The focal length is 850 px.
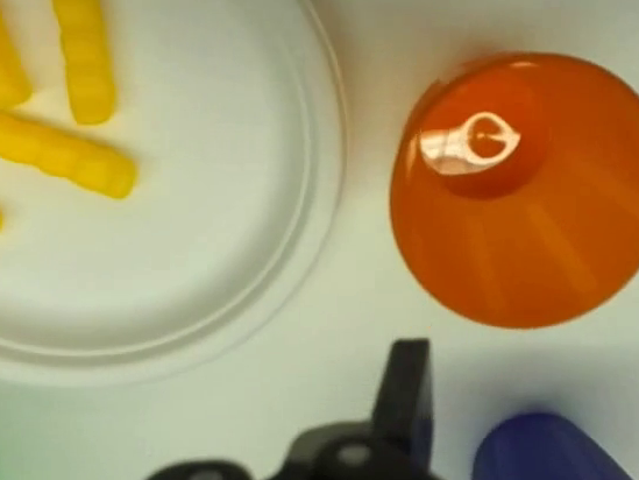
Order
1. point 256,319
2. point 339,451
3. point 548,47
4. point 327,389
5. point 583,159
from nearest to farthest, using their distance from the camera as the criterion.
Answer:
point 339,451
point 583,159
point 548,47
point 256,319
point 327,389

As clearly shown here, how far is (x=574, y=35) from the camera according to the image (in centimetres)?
28.8

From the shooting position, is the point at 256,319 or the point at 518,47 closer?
the point at 518,47

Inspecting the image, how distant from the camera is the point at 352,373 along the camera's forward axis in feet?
1.109

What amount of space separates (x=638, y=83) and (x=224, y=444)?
21.1 cm

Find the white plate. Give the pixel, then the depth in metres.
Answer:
[207, 204], 0.311 metres

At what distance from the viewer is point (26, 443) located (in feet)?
1.144

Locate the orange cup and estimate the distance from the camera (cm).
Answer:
(545, 239), 23.5 cm

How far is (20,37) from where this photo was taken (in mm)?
293

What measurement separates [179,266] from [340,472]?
0.214 meters

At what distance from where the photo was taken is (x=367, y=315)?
0.329 metres

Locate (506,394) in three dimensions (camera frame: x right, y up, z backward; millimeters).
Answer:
(76, -63, -342)

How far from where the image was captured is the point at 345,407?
13.54 inches

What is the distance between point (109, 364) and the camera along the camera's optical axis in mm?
325

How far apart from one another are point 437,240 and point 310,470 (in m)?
0.128

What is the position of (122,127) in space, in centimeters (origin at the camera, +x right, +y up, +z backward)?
(-6.3, 3.7, -30.2)

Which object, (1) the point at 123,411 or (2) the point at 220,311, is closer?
(2) the point at 220,311

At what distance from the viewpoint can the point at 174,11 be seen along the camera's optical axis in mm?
288

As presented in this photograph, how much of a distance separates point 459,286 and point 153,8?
5.26 inches
